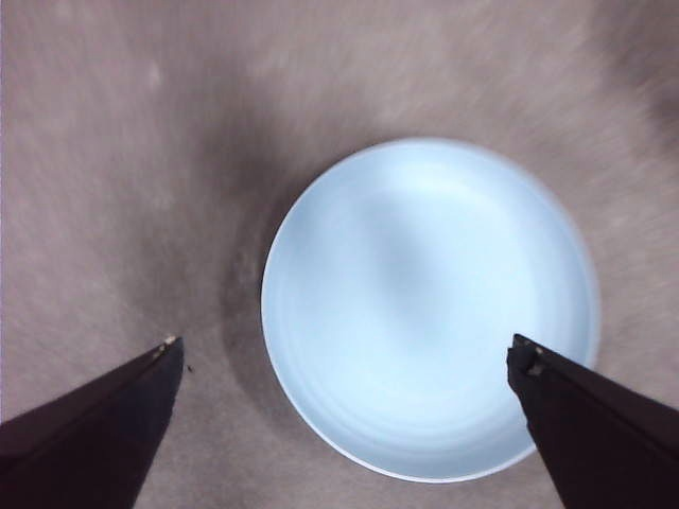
What's the depth to the surface at (584,470) in inches? Round it. Answer in a sentence.
Answer: The depth is 4 inches.
Estimate the camera's range to the surface at (607,332). (in inches) Round it. Tell me briefly.
Answer: Close to 13 inches.
How far does the camera sit from the surface at (39,262) in inches? Round it. Tell me briefly.
Answer: Estimated at 12 inches.
hey which is further back, the surface at (645,20) or the plate at (430,306)
Answer in a sentence.
Answer: The surface at (645,20) is farther.
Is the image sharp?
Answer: No, it looks somewhat soft and blurry, especially in the background.
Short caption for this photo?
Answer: Pale blue plate below a gripper
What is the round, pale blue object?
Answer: A plate or shallow dish
